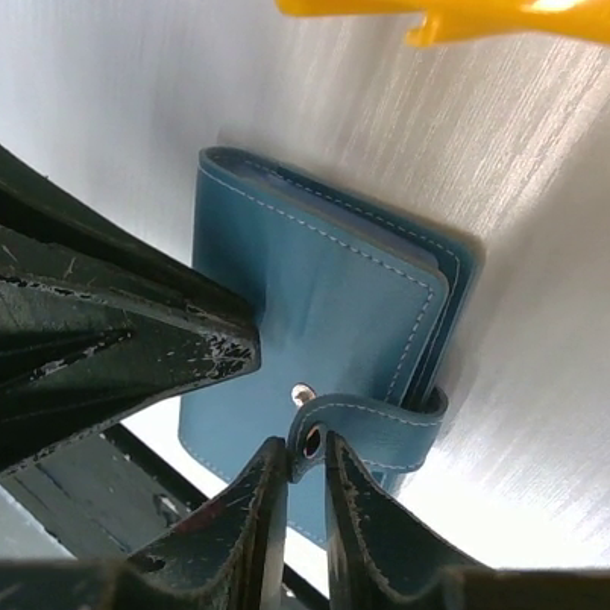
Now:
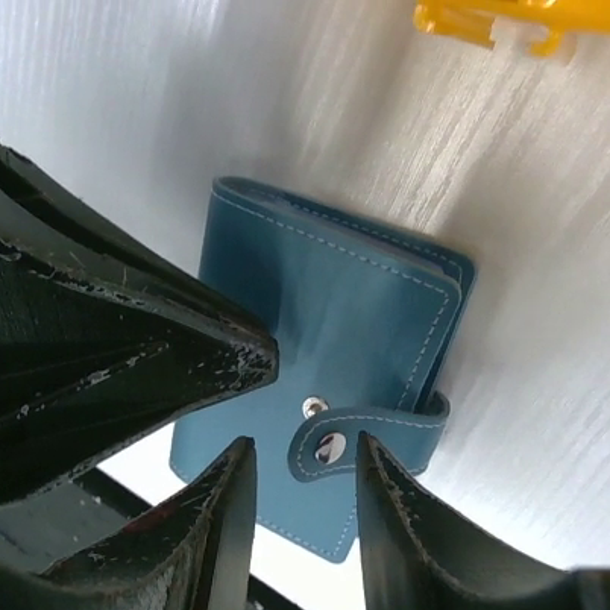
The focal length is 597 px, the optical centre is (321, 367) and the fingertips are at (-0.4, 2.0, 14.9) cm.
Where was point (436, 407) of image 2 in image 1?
[433, 404]
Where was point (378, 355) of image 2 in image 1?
[365, 346]
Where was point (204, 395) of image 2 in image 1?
[178, 382]
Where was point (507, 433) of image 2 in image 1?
[516, 431]
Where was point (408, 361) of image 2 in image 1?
[394, 356]
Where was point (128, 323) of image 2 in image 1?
[83, 313]
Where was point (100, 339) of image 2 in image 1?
[57, 327]
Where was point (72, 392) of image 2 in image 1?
[24, 381]
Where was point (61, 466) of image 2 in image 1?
[29, 448]
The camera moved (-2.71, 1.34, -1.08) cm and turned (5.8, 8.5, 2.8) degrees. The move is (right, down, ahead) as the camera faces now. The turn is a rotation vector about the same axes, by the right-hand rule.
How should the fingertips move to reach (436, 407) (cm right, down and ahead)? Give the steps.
In image 1: (433, 404)
Lens distortion: small
Without the rotation = (433, 404) rotated by (-5.8, -8.5, -2.8) degrees = (347, 461)
Parallax in x = 347 - 436 = -89 px
Pixels from centre = 347 - 321 = 26 px
Depth = (focal length · move right - pixels from centre · move ahead) / parallax = (597 · (-2.71) - 26 · (-1.08)) / (-89) = (-1617.87 - (-28.08)) / (-89) = -1589.79 / (-89) = 17.9 cm
Right of the camera = (x - centre x) · depth / focal length = (436 - 321) · 17.9 / 597 = 3.4 cm
Down from the camera = (y - centre y) · depth / focal length = (407 - 367) · 17.9 / 597 = 1.2 cm
From the fingertips = (right, down, depth) - fingertips = (3.4, 1.2, 17.9) - (-0.4, 2.0, 14.9) = (3.8, -0.8, 3.0) cm
Between the fingers? no
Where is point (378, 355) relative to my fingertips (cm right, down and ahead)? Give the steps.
In image 1: (365, 346)
Lens distortion: small
Without the rotation = (365, 346) rotated by (-5.8, -8.5, -2.8) degrees = (277, 407)
Parallax in x = 277 - 378 = -101 px
Pixels from centre = 277 - 321 = -44 px
Depth = (focal length · move right - pixels from centre · move ahead) / parallax = (597 · (-2.71) - (-44) · (-1.08)) / (-101) = (-1617.87 - 47.52) / (-101) = -1665.39 / (-101) = 16.5 cm
Right of the camera = (x - centre x) · depth / focal length = (378 - 321) · 16.5 / 597 = 1.6 cm
Down from the camera = (y - centre y) · depth / focal length = (355 - 367) · 16.5 / 597 = -0.3 cm
From the fingertips = (right, down, depth) - fingertips = (1.6, -0.3, 16.5) - (-0.4, 2.0, 14.9) = (2.0, -2.3, 1.6) cm
Between the fingers? no
